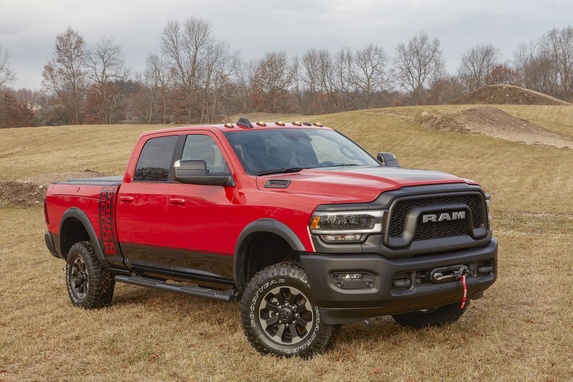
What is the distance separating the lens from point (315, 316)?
13.4 feet

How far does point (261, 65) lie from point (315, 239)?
66478 mm

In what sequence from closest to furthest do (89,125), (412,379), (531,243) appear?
(412,379) → (531,243) → (89,125)

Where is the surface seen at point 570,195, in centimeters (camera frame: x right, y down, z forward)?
(906, 15, 1645)

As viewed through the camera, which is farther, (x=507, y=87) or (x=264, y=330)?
(x=507, y=87)

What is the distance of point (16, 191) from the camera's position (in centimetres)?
1820

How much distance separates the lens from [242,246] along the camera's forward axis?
450 cm

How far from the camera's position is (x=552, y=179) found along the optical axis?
19812 mm

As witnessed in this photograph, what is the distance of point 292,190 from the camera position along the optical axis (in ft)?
13.9

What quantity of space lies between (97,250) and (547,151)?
2532cm

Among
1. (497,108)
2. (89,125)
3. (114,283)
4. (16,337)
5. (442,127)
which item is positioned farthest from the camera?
(89,125)

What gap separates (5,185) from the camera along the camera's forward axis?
61.7ft

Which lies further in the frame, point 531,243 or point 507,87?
point 507,87

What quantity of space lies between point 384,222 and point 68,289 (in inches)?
177

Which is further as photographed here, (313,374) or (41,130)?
(41,130)

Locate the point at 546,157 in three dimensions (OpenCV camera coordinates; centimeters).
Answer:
(1247, -161, 2473)

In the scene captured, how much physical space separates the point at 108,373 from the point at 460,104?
50.6 meters

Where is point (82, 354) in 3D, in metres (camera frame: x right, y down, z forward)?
(-1.84, 1.48, 4.65)

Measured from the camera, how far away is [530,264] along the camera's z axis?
771 cm

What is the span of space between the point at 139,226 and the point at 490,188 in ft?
52.1

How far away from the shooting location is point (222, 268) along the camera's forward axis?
15.7ft

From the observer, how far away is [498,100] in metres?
53.6

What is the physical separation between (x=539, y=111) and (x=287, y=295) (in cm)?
4214
